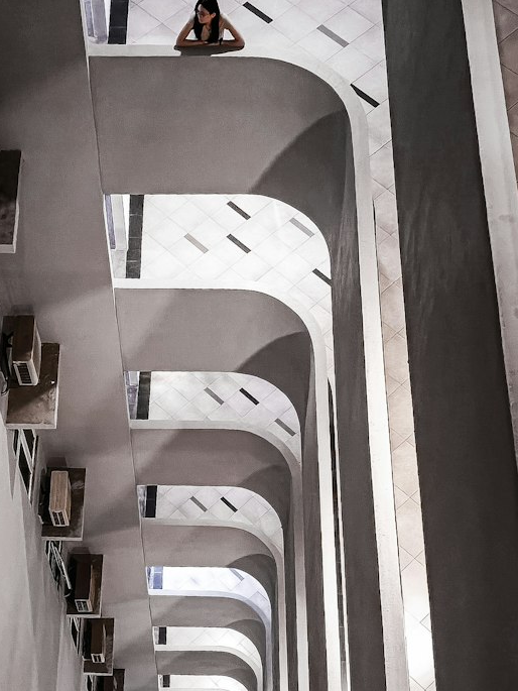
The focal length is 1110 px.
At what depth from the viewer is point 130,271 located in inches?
466

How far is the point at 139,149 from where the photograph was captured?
7.71m

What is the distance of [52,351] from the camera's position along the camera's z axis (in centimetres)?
888

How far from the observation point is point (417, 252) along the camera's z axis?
468cm

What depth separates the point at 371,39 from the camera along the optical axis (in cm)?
1145

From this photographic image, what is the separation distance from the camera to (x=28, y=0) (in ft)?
19.3

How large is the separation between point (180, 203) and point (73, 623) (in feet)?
16.5

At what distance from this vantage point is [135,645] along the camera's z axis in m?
15.7

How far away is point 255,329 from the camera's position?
33.0ft

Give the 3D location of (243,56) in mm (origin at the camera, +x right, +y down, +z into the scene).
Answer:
(-104, -1823, 7192)

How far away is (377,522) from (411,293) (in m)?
1.31

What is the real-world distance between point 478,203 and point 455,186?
0.37 meters

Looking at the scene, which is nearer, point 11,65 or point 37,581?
point 11,65

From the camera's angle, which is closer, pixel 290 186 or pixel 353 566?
pixel 353 566

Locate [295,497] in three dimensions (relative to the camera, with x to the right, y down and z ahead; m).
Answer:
(0.38, 1.57, 11.34)

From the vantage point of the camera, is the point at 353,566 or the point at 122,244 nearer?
the point at 353,566

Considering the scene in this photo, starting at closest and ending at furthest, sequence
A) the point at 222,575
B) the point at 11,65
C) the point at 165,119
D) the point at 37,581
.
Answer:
the point at 11,65 < the point at 165,119 < the point at 37,581 < the point at 222,575

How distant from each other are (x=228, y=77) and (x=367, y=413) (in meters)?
2.68

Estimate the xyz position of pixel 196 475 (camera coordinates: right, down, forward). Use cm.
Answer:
(-70, 144, 1219)

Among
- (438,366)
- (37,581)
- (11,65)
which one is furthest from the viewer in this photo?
(37,581)

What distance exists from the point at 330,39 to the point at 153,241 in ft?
9.08

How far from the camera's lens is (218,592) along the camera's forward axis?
51.9ft

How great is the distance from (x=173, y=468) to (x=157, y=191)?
4548 millimetres
